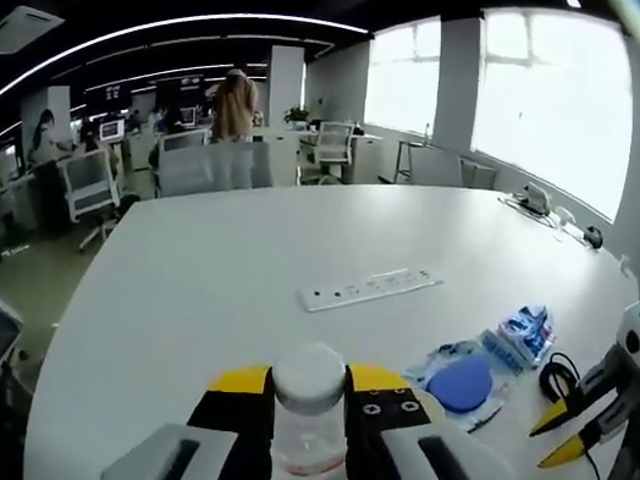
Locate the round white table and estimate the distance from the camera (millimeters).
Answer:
(229, 281), 424 millimeters

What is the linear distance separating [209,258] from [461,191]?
119.9cm

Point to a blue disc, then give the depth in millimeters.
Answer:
(459, 384), 255 millimeters

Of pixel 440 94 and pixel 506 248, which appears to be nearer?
pixel 506 248

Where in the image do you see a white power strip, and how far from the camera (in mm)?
[371,288], 439 mm

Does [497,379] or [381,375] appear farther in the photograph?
[497,379]

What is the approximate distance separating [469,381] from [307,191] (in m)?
0.76

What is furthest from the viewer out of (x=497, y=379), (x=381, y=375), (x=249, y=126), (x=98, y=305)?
(x=249, y=126)

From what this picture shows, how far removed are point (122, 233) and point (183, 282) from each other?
326 millimetres

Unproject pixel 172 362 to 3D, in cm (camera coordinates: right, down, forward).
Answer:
(-18.8, 15.5, 26.4)

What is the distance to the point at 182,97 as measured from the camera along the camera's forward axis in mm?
2463

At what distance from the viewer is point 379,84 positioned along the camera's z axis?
373.5cm

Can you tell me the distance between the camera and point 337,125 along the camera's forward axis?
299.7cm

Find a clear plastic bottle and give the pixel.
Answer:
(309,428)

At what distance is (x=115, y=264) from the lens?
422 mm

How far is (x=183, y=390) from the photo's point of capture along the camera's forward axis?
0.763ft

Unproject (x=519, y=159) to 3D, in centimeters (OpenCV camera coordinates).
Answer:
(192.5, -79.7, 183.8)

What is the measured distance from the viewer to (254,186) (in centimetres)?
97.3

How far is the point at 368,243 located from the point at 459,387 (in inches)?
15.01

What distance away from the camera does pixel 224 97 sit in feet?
6.93

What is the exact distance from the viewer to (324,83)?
5345mm
